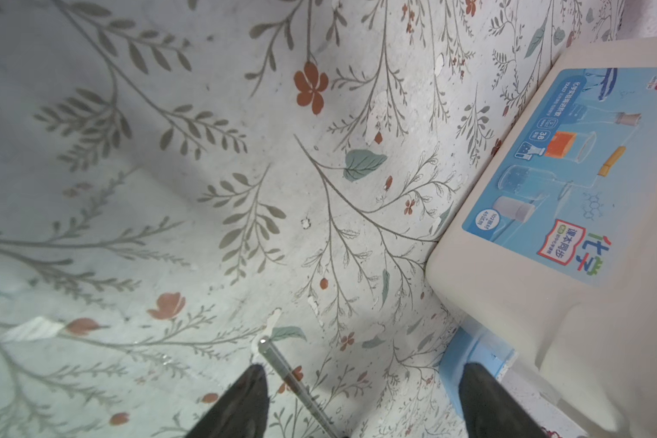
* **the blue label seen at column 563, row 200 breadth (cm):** 10.4
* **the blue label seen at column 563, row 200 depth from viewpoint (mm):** 211
